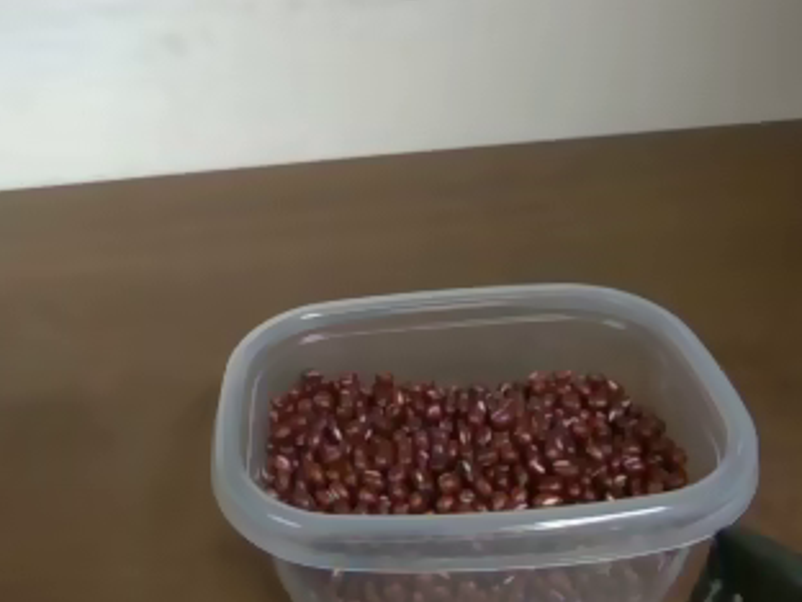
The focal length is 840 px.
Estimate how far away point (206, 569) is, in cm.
30.6
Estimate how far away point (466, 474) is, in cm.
26.4
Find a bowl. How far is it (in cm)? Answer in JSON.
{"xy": [499, 330], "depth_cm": 31.2}
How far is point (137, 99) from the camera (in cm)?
60.2
